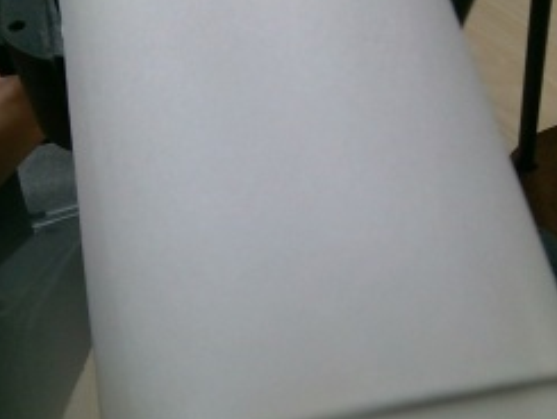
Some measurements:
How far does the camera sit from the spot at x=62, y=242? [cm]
about 7.9 centimeters
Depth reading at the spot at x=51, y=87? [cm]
about 8.2 centimeters
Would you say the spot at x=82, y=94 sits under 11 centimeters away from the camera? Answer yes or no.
yes
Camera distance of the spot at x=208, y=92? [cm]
about 6.0 centimeters
